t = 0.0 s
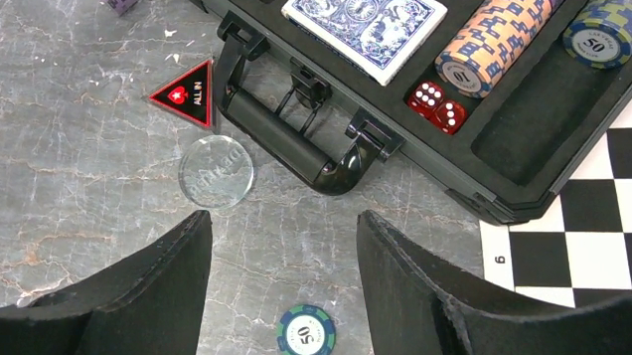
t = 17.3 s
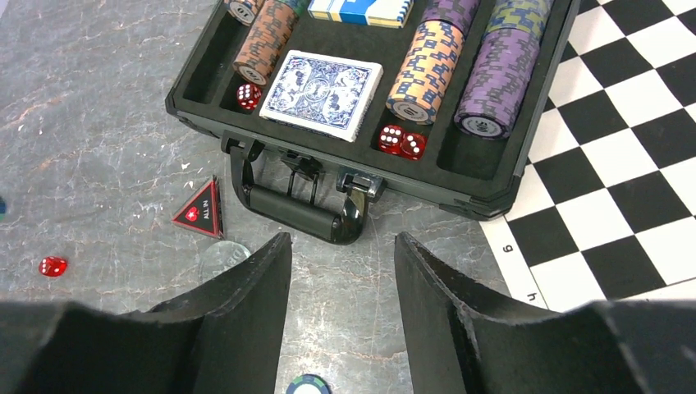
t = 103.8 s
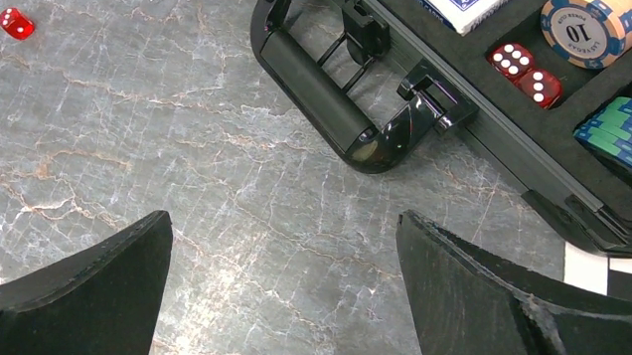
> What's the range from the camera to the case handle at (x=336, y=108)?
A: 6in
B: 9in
B: 9in
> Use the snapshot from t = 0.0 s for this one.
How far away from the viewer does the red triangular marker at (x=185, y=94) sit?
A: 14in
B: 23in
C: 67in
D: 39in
A: 14in
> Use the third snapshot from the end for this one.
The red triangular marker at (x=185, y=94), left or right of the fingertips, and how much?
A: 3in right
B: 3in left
B: 3in left
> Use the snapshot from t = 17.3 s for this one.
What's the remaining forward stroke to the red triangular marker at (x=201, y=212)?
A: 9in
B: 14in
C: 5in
C: 5in
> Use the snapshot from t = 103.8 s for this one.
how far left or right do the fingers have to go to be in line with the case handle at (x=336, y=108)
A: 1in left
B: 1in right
B: 1in right
